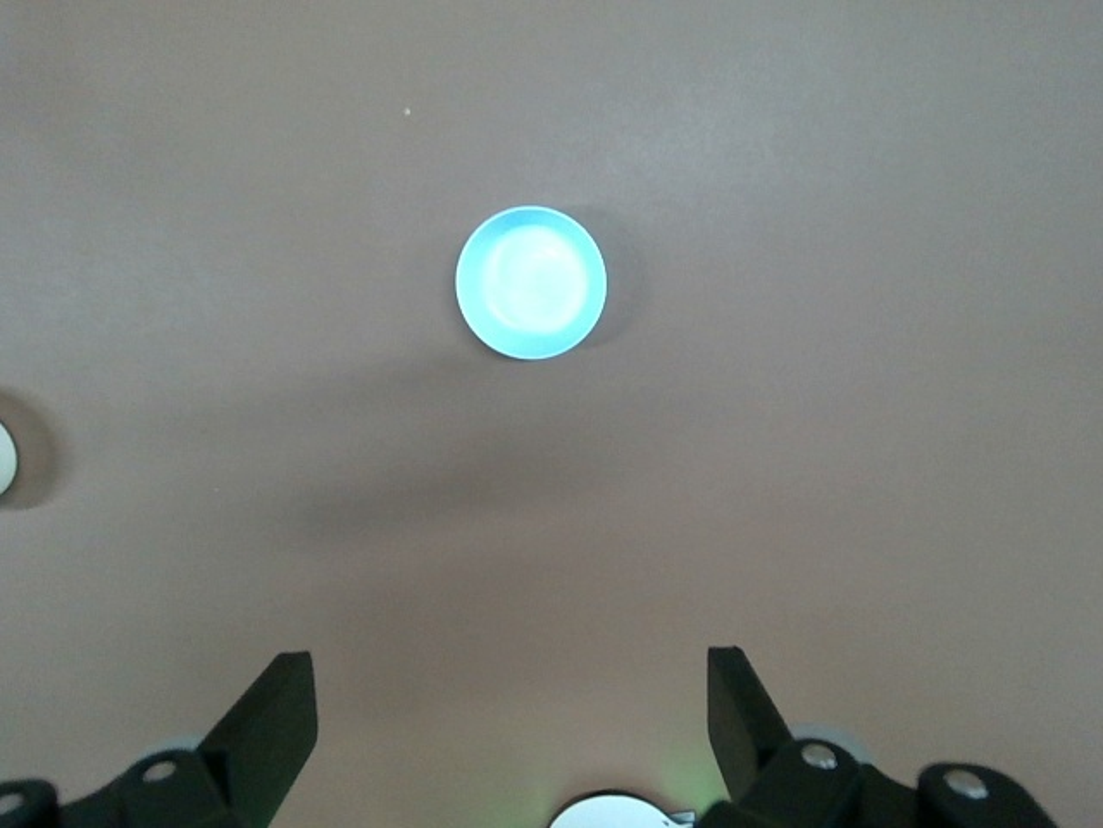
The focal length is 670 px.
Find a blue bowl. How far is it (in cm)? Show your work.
Pixel: (529, 283)
Endpoints: (531, 206), (531, 359)
Size in pixels = 359 - 206 = 153 px
Physical size: about 12.5 cm
Distance = focal length * physical size / size in pixels = 670 * 12.5 / 153 = 54.7 cm
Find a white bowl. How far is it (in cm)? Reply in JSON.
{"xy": [6, 457], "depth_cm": 60.4}
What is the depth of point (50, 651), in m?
0.678
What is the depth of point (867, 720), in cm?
66.8
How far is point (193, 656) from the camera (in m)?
0.675
